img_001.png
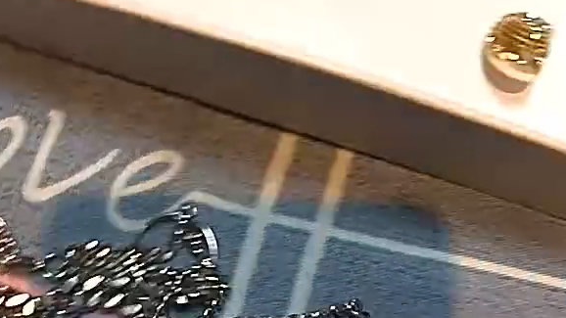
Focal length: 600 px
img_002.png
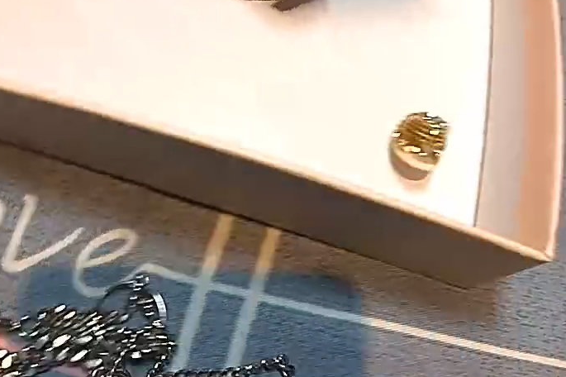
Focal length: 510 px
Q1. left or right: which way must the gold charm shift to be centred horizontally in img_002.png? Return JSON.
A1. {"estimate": "left"}

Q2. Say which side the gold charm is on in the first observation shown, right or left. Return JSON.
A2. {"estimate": "right"}

